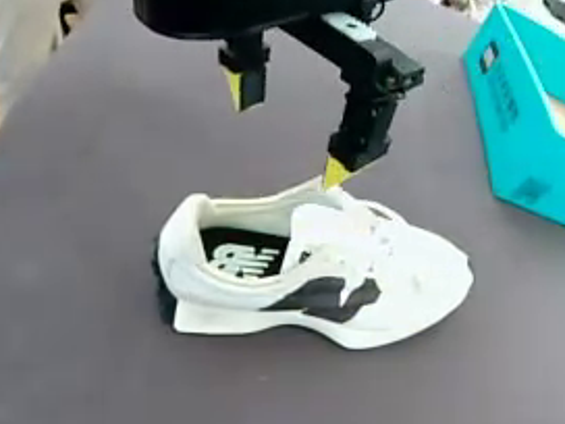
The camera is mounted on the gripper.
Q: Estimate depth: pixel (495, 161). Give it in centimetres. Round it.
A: Roughly 56 cm.
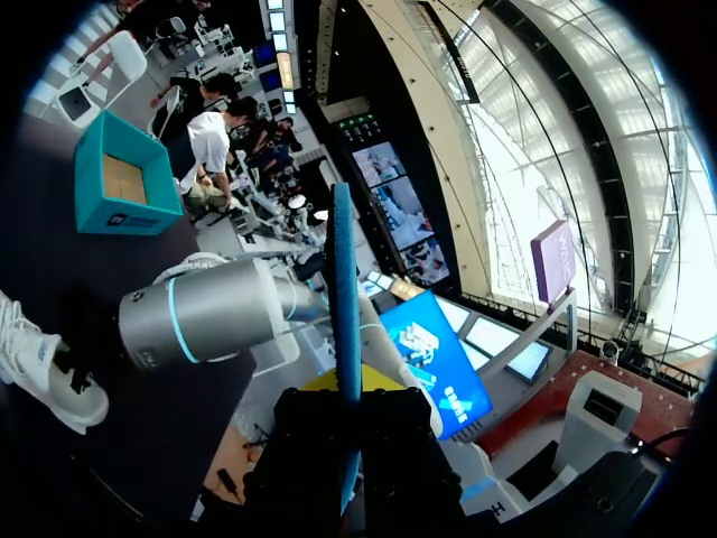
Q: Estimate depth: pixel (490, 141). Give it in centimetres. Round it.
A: Roughly 438 cm.
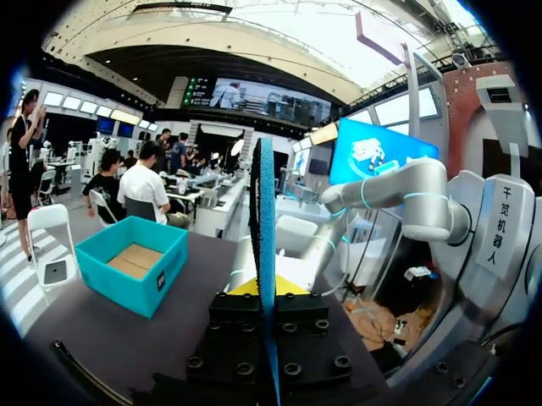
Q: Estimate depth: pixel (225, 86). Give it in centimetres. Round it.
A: Roughly 572 cm.
